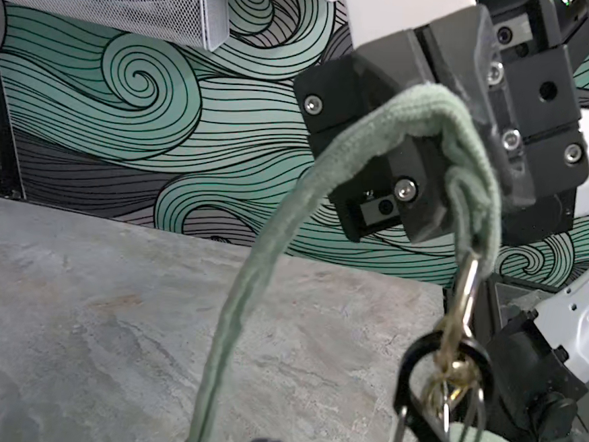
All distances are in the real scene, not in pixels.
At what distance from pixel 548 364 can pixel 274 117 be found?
493mm

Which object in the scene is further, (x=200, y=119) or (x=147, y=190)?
(x=147, y=190)

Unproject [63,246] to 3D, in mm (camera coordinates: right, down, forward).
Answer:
(-291, 30, 720)

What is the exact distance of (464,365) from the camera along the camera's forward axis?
104 millimetres

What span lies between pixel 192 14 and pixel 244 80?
0.131 metres

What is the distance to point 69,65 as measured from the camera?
755 millimetres

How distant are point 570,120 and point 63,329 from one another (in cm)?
58.5

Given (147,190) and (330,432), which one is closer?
(330,432)

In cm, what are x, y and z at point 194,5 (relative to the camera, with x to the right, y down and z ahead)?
(-10.6, -23.2, 56.4)

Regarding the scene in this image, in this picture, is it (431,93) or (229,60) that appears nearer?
(431,93)

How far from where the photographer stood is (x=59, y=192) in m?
0.868

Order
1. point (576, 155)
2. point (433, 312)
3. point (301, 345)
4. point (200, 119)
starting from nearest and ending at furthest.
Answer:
point (576, 155) → point (301, 345) → point (433, 312) → point (200, 119)

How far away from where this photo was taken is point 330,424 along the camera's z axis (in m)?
0.489

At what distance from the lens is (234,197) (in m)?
0.782

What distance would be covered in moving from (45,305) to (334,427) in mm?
363

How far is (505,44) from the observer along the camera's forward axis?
0.152 m

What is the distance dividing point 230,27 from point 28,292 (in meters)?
0.389

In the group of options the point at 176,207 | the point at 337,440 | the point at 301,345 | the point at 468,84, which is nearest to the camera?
the point at 468,84

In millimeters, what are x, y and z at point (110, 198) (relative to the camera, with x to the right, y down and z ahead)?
(-279, -37, 847)

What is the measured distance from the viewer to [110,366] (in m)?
0.555

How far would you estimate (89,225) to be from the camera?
2.497 feet

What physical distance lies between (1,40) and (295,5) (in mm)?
424

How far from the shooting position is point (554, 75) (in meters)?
0.141
